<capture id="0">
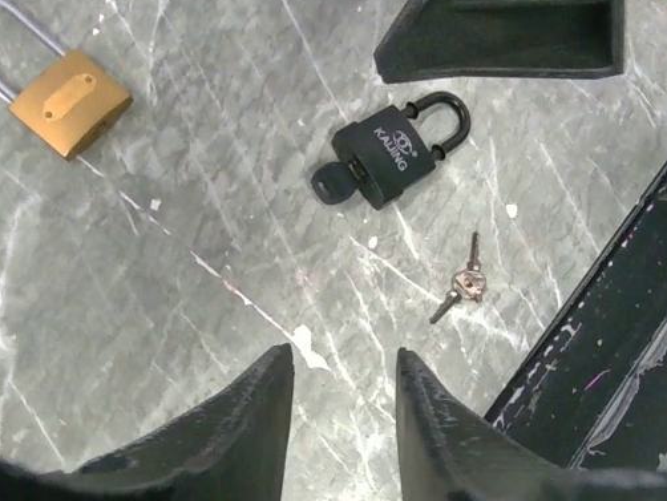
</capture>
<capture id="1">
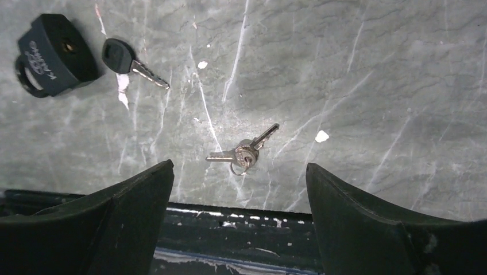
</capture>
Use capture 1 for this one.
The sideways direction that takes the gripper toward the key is left.
